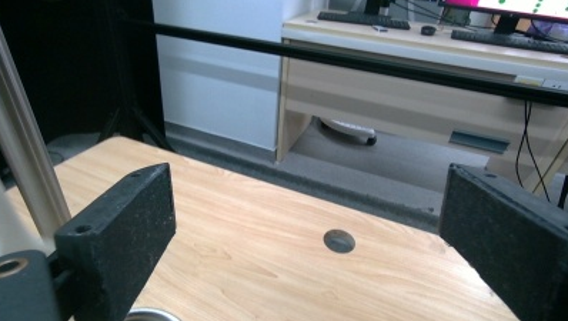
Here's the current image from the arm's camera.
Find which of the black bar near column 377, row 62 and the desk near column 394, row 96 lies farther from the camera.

the desk

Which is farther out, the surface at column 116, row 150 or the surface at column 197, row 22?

the surface at column 197, row 22

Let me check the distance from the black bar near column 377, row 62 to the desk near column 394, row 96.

around 0.42 m

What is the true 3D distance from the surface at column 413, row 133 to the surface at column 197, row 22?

around 1.18 m

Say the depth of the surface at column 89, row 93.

around 1.64 m

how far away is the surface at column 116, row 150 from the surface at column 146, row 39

around 0.90 m

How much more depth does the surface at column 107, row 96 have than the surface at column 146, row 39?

around 0.38 m

